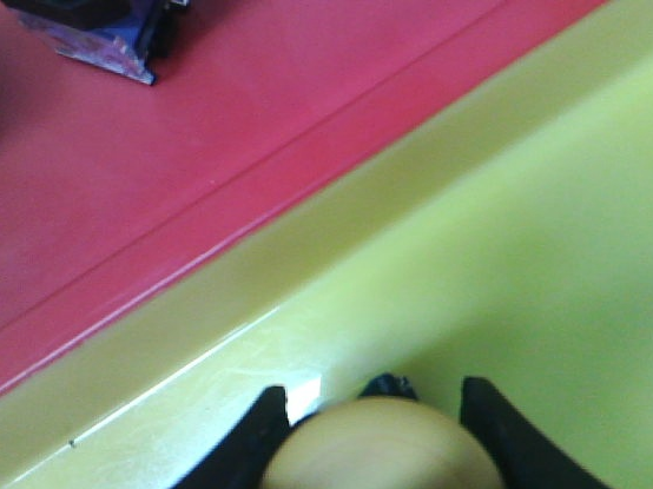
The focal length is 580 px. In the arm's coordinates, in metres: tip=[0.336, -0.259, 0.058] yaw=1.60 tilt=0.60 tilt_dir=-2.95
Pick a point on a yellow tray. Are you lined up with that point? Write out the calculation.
Yellow tray: at (546, 242)
Going straight down, the gripper lands at: (382, 426)
Gap right in the image: about 0.045 m
Gap up in the image: about 0.051 m
Image right, in the arm's axes = (cos(yaw), sin(yaw)) = (cos(1.60), sin(1.60)) = (-0.029, 1.000)
Image up, in the arm's axes = (-sin(yaw), cos(yaw)) = (-1.000, -0.029)
Move = gap right * image right + gap up * image up = 0.045 * (-0.029, 1.000) + 0.051 * (-1.000, -0.029) = (-0.052, 0.044) m
Target = tip + move = (0.336, -0.259) + (-0.052, 0.044) = (0.284, -0.215) m
Distance to move = sqrt((-0.052)^2 + 0.044^2) = 0.068 m
Lined up (within 0.02 m)? 0.068 >= 0.02, so no
